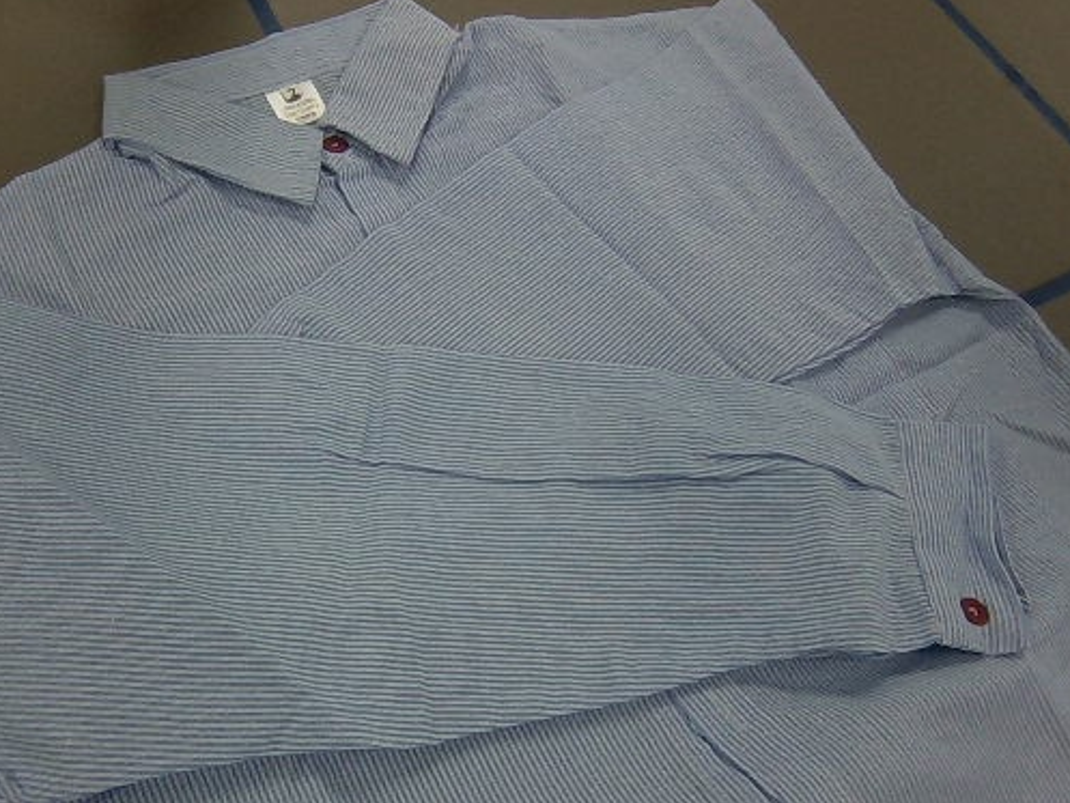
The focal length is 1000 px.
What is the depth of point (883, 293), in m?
0.497
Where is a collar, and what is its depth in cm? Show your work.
Position in the image: (194, 110)
Edges: (163, 153), (444, 70)
Apparent size = √((444 - 163)² + (153 - 70)²) = 293 px
True size ≈ 15.2 cm
Depth = focal length · true size / apparent size = 1000 · 15.2 / 293 = 51.9 cm
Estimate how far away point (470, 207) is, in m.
0.493
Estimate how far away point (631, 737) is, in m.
0.389
